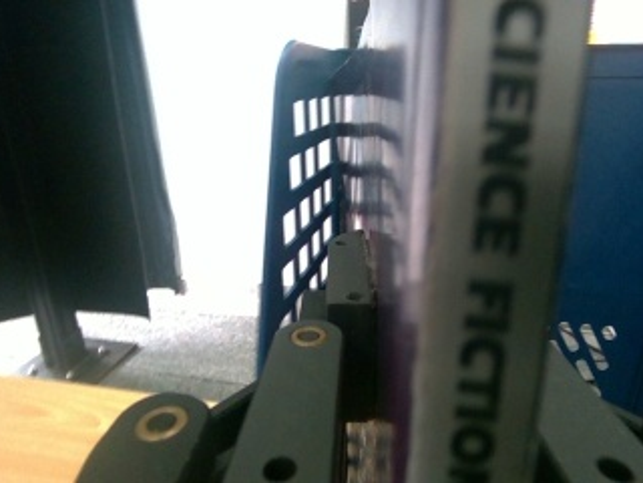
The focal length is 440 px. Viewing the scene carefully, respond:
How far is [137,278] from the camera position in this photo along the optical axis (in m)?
1.430

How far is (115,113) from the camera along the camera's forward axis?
125.4 cm

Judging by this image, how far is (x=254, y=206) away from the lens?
175.8cm

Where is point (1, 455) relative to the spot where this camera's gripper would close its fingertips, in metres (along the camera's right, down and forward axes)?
(-0.254, 0.154, 0.228)

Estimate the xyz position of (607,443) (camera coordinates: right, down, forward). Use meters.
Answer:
(0.035, 0.025, 0.051)

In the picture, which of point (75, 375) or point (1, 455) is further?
point (75, 375)

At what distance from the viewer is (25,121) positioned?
4.102 feet

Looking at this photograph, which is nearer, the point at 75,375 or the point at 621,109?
the point at 621,109

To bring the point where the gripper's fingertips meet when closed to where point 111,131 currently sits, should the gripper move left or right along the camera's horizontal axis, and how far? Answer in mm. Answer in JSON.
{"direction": "left", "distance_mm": 609}

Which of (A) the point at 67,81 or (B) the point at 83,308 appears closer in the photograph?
(A) the point at 67,81

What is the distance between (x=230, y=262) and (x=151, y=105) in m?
0.669

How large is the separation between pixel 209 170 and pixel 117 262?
503 mm

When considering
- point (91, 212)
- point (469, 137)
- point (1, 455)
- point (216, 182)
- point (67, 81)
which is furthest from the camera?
point (216, 182)

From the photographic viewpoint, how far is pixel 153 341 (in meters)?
1.594

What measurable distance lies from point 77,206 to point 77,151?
164 millimetres

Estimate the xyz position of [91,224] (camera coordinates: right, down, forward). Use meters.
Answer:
(-0.696, -0.052, 1.363)

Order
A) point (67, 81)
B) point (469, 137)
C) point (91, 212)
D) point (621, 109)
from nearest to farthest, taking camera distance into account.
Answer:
1. point (469, 137)
2. point (621, 109)
3. point (67, 81)
4. point (91, 212)

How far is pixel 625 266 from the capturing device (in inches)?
8.05

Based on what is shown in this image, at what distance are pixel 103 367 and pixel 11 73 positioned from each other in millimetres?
891

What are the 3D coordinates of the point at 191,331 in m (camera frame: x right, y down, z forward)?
(-0.479, 0.333, 1.654)

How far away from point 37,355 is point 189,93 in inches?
39.98

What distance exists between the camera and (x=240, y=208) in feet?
5.776

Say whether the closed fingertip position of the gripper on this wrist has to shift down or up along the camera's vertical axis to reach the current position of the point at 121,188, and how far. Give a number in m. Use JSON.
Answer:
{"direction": "up", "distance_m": 0.164}

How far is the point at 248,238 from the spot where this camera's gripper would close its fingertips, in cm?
172.3

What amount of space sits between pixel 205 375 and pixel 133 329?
0.446m

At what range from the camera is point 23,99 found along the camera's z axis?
123.8 cm

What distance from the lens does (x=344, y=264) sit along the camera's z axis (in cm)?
9.6
